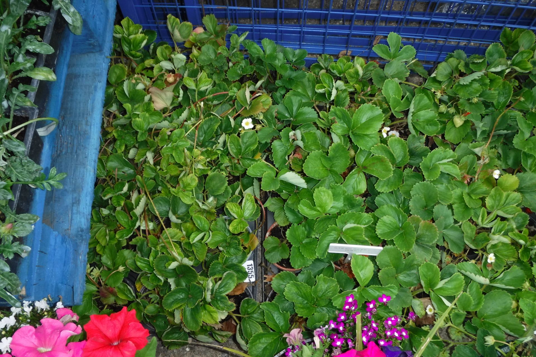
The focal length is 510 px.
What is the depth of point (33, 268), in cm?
69.4
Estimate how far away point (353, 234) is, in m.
0.762
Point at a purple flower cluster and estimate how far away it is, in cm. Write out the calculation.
Position in the image: (387, 327)
Opposite edges: (365, 304), (398, 340)
Size in pixels = √((398 − 365)² + (340 − 304)²) = 49 px
Physical size ≈ 6.5 cm
Depth = focal length × physical size ÷ size in pixels = 510 × 6.5 ÷ 49 = 67.7 cm
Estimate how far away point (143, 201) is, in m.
0.817
